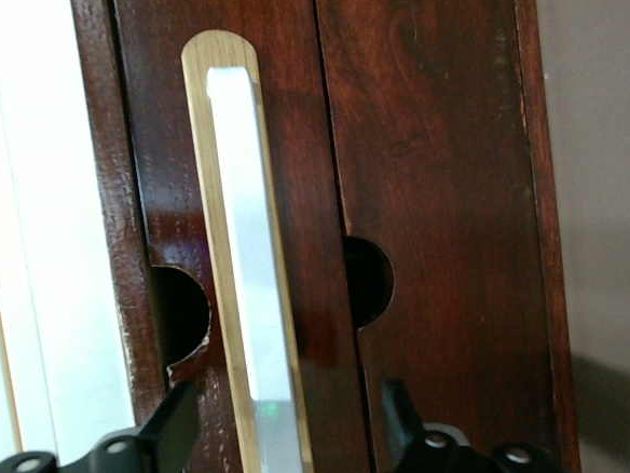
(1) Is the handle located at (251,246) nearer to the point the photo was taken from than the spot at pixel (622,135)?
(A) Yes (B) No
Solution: (A) Yes
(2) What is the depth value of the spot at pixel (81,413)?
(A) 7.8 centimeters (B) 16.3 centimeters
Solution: (B) 16.3 centimeters
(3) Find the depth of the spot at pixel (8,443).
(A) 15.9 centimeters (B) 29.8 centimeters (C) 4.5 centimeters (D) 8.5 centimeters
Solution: (A) 15.9 centimeters
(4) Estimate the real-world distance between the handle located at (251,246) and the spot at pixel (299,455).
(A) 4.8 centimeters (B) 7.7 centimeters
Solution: (B) 7.7 centimeters
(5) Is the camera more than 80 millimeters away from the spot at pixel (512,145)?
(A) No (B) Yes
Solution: (B) Yes
